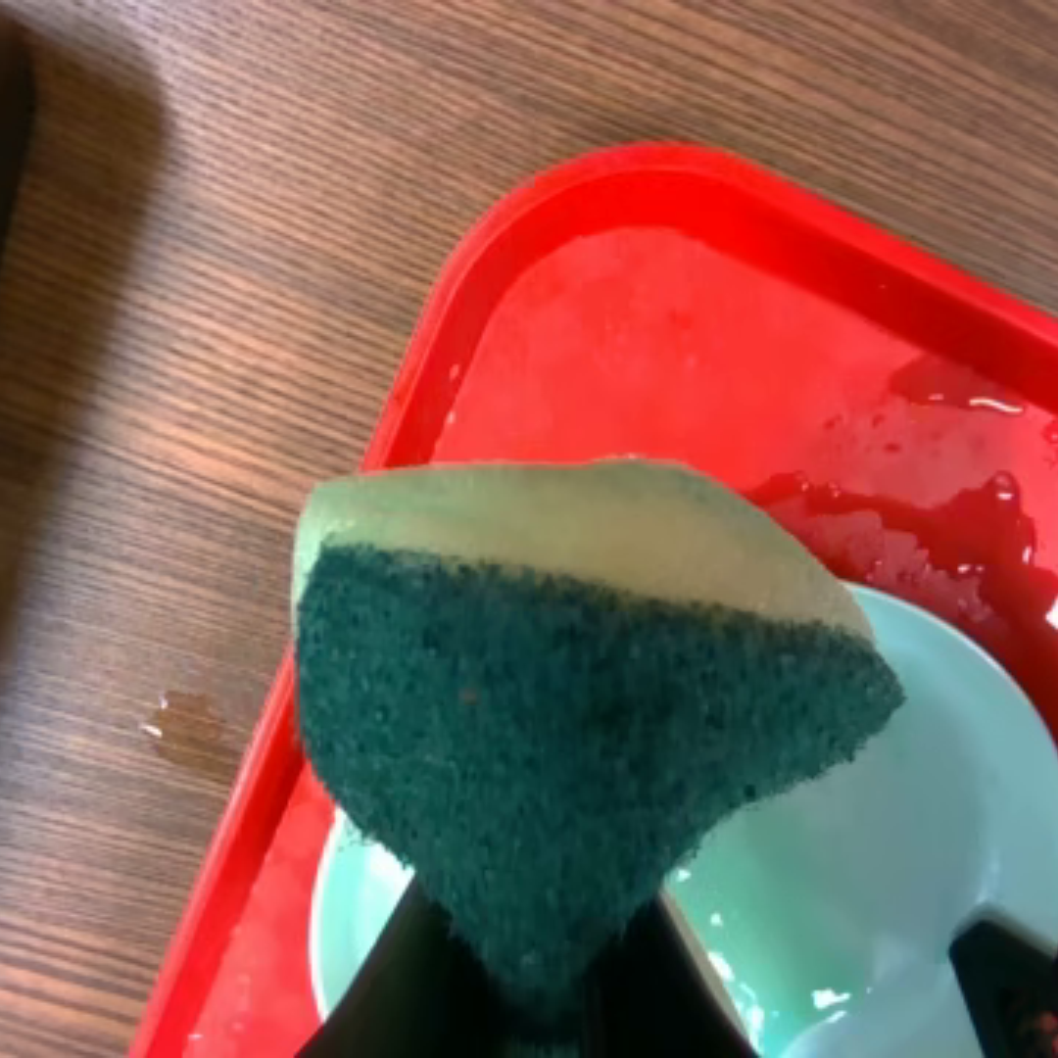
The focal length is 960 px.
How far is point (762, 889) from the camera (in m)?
0.242
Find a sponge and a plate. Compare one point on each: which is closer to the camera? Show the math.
Sponge: at (589, 662), depth ≈ 6.5 cm
Plate: at (833, 886), depth ≈ 24.3 cm
Compare the depths: 6.5 < 24.3
Answer: sponge
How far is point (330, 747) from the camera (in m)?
0.069
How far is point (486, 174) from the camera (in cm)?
19.4
